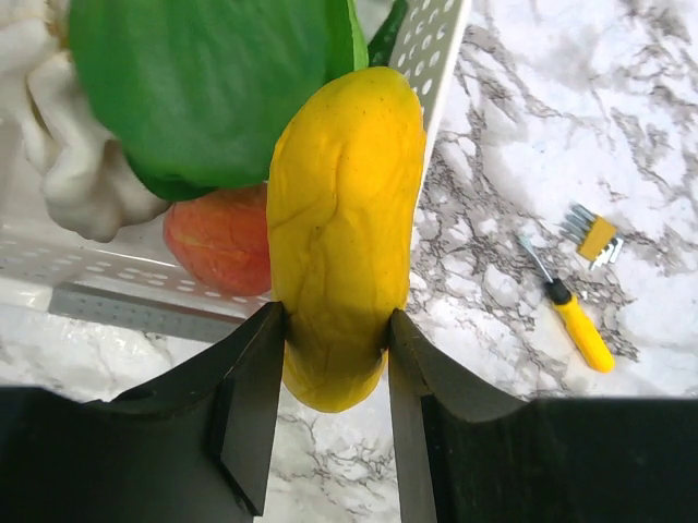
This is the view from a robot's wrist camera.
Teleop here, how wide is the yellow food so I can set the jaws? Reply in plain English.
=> The physical width of the yellow food comes out to 4.3 cm.
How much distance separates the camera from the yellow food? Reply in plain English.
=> Looking through the camera, the yellow food is about 11.1 cm away.
